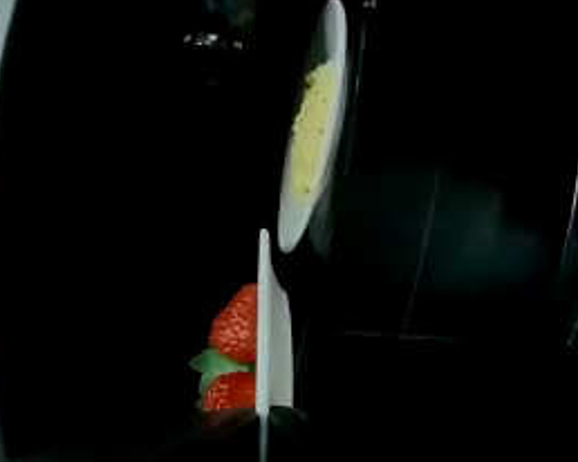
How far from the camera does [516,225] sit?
0.44 metres

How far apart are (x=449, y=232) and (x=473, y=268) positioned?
0.07 m

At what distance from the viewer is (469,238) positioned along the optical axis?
0.44m

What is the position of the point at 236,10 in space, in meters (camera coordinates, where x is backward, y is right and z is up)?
(-0.152, -0.026, 0.111)

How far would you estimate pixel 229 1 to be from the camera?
0.15 metres

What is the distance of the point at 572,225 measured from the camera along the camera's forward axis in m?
0.44

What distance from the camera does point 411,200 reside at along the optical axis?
429 millimetres

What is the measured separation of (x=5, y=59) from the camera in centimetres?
9.9

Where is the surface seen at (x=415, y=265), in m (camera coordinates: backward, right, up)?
(-0.445, 0.173, -0.047)

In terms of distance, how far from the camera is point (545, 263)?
0.45 metres

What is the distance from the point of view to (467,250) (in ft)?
1.46

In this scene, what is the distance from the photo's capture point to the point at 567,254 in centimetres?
44.5

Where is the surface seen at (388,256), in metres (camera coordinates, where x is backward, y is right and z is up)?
(-0.443, 0.134, -0.034)
